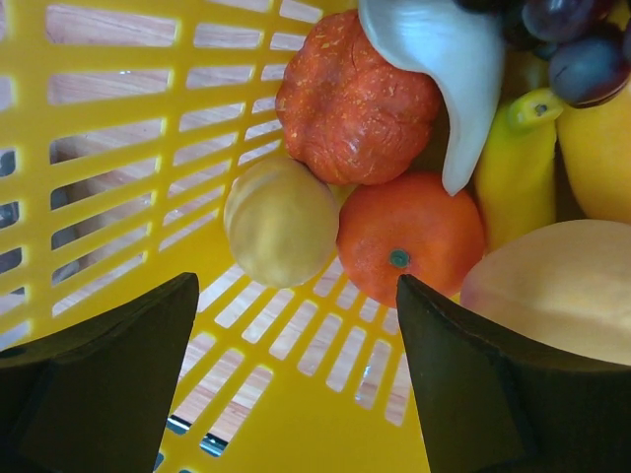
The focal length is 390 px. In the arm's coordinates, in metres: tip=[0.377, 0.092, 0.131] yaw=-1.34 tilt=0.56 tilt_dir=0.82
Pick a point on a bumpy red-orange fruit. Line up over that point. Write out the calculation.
Bumpy red-orange fruit: pixel (355, 99)
Spot straight below the gripper: (331, 236)
Gap right in the image ~ 0.009 m
Gap up in the image ~ 0.066 m
Image right, in the arm's axes = (cos(yaw), sin(yaw)) = (cos(-1.34), sin(-1.34)) = (0.229, -0.973)
Image up, in the arm's axes = (-sin(yaw), cos(yaw)) = (0.973, 0.229)
Move = gap right * image right + gap up * image up = 0.009 * (0.229, -0.973) + 0.066 * (0.973, 0.229) = (0.066, 0.006) m
Goal = tip + move = (0.377, 0.092) + (0.066, 0.006) = (0.443, 0.098) m
Distance to move = sqrt(0.066**2 + 0.006**2) = 0.066 m
Lined up before moving (within 0.02 m)? 0.066 >= 0.02, so no
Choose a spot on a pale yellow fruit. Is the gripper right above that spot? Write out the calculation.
Pale yellow fruit: pixel (281, 222)
Spot straight below the gripper: (331, 236)
Gap right in the image ~ -0.020 m
Gap up in the image ~ 0.012 m
Image right, in the arm's axes = (cos(yaw), sin(yaw)) = (cos(-1.34), sin(-1.34)) = (0.229, -0.973)
Image up, in the arm's axes = (-sin(yaw), cos(yaw)) = (0.973, 0.229)
Move = gap right * image right + gap up * image up = -0.020 * (0.229, -0.973) + 0.012 * (0.973, 0.229) = (0.007, 0.022) m
Goal = tip + move = (0.377, 0.092) + (0.007, 0.022) = (0.384, 0.114) m
Distance to move = sqrt(0.007**2 + 0.022**2) = 0.023 m
Lined up (within 0.02 m)? 0.023 >= 0.02, so no
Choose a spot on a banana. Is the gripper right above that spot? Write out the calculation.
Banana: pixel (513, 168)
Spot straight below the gripper: (331, 236)
Gap right in the image ~ 0.075 m
Gap up in the image ~ 0.040 m
Image right, in the arm's axes = (cos(yaw), sin(yaw)) = (cos(-1.34), sin(-1.34)) = (0.229, -0.973)
Image up, in the arm's axes = (-sin(yaw), cos(yaw)) = (0.973, 0.229)
Move = gap right * image right + gap up * image up = 0.075 * (0.229, -0.973) + 0.040 * (0.973, 0.229) = (0.056, -0.064) m
Goal = tip + move = (0.377, 0.092) + (0.056, -0.064) = (0.433, 0.028) m
Distance to move = sqrt(0.056**2 + (-0.064)**2) = 0.085 m
Lined up (within 0.02 m)? 0.085 >= 0.02, so no
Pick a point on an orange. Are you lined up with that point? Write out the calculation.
Orange: pixel (409, 236)
Spot straight below the gripper: (331, 236)
Gap right in the image ~ 0.037 m
Gap up in the image ~ 0.003 m
Image right, in the arm's axes = (cos(yaw), sin(yaw)) = (cos(-1.34), sin(-1.34)) = (0.229, -0.973)
Image up, in the arm's axes = (-sin(yaw), cos(yaw)) = (0.973, 0.229)
Move = gap right * image right + gap up * image up = 0.037 * (0.229, -0.973) + 0.003 * (0.973, 0.229) = (0.011, -0.035) m
Goal = tip + move = (0.377, 0.092) + (0.011, -0.035) = (0.388, 0.057) m
Distance to move = sqrt(0.011**2 + (-0.035)**2) = 0.037 m
Lined up (within 0.02 m)? 0.037 >= 0.02, so no
